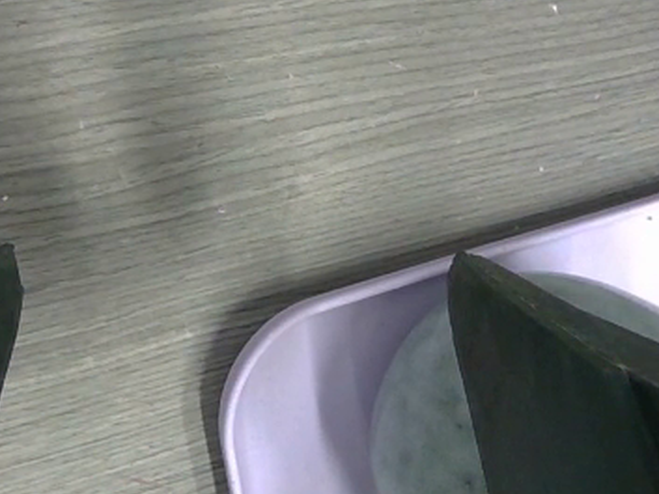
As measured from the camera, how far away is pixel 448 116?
0.758 feet

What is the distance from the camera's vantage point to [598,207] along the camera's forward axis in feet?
0.88

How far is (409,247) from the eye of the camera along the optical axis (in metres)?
0.23

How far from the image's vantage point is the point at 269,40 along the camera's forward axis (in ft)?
0.65

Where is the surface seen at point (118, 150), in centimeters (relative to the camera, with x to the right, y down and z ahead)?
(-5.5, -2.5, 18.7)

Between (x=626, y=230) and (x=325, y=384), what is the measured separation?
0.12m

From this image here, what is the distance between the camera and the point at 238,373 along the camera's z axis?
20.3cm

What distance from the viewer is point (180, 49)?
0.19 meters

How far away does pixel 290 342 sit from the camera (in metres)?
0.22

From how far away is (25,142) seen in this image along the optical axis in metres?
0.18

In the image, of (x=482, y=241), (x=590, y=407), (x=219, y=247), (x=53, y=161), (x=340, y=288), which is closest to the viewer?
(x=590, y=407)

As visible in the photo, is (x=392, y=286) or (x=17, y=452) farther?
(x=392, y=286)

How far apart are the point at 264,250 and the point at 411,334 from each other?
0.05 metres

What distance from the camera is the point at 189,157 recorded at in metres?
0.20

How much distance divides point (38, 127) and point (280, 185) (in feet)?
0.23

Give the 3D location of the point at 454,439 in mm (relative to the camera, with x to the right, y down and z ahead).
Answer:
(29, 45, 181)

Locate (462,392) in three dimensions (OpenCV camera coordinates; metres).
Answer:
(0.031, 0.035, 0.185)

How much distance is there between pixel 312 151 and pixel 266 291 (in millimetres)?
43

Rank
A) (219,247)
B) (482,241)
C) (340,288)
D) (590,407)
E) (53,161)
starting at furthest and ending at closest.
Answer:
(482,241)
(340,288)
(219,247)
(53,161)
(590,407)

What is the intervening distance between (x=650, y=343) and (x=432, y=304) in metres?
0.14

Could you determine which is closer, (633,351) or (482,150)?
(633,351)

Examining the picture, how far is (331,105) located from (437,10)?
0.04m
